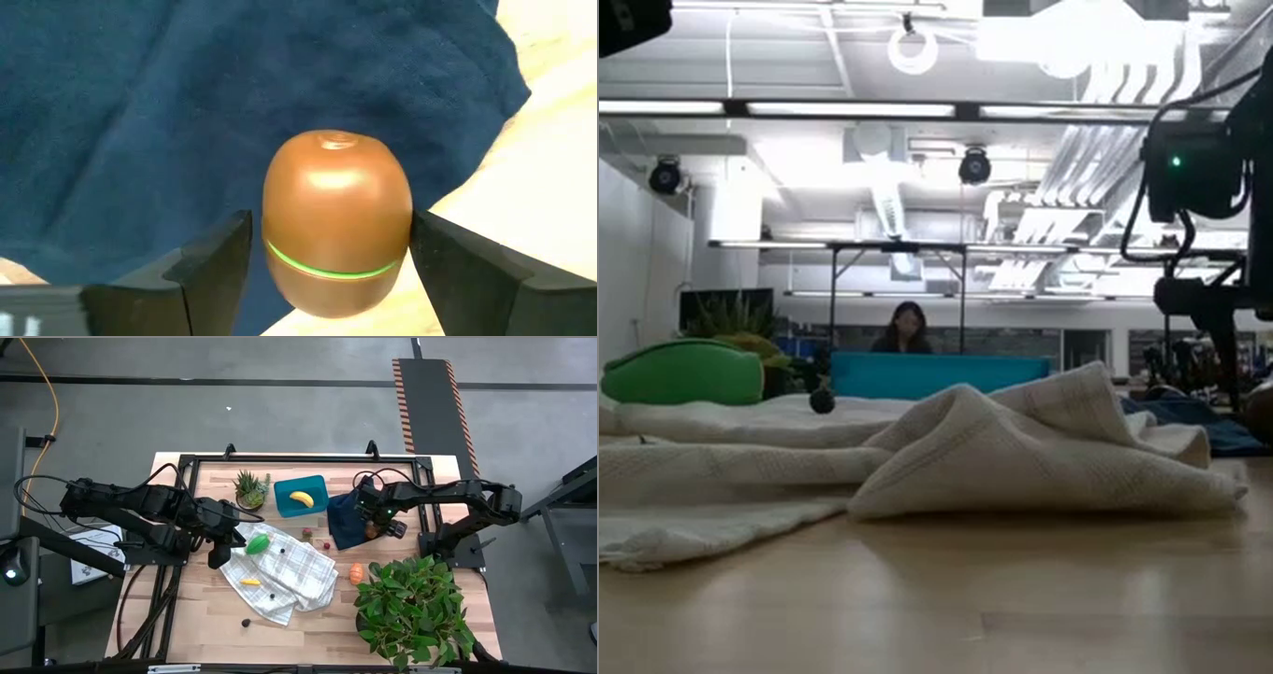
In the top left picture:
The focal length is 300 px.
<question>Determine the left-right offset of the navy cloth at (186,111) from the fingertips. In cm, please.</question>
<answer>Left by 5.5 cm.</answer>
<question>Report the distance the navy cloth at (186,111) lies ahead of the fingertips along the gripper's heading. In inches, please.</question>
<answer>0.7 in.</answer>
